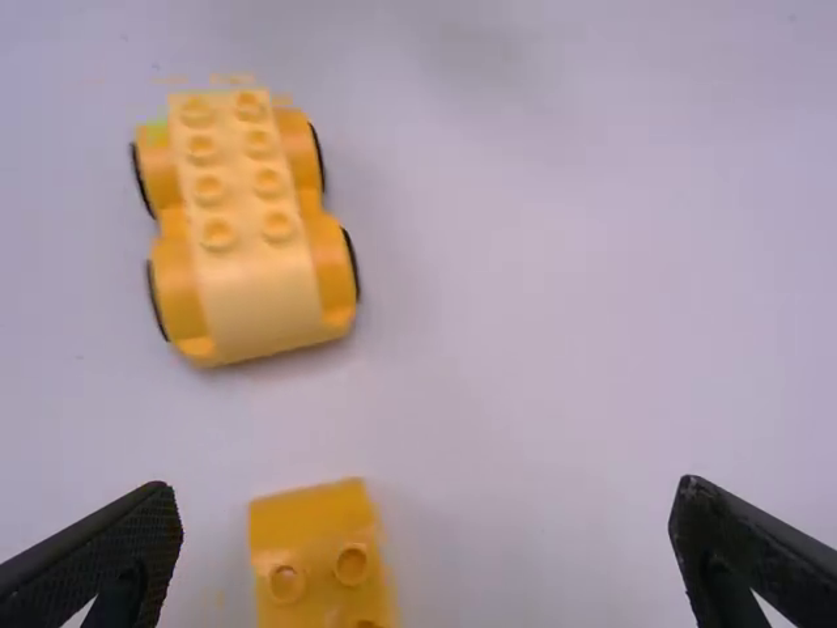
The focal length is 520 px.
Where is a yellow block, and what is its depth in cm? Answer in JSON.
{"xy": [315, 537], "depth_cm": 12.6}
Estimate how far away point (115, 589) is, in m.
0.082
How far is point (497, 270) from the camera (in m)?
0.200
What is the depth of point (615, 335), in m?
0.196
